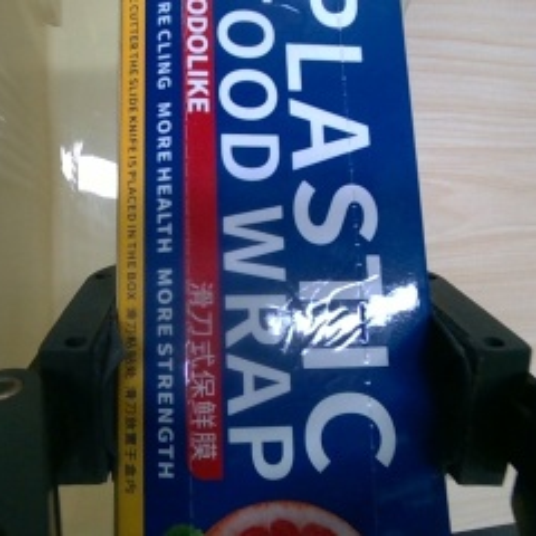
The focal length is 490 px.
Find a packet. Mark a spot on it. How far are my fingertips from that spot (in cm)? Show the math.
Where the fingertips would meet: pixel (253, 300), depth ≈ 11.4 cm
Packet: pixel (275, 412), depth ≈ 8.1 cm
Forward = object depth - fingertip depth = 8.1 - 11.4 = -3.3 cm
Right of the fingertips ≈ 0.1 cm
Down from the fingertips ≈ 1.7 cm
Distance = √(forward² + right² + down²) = √((-3.3)² + 0.1² + 1.7²) = 3.7 cm
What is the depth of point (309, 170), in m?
0.090
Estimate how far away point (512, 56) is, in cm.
36.1
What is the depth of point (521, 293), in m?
0.372
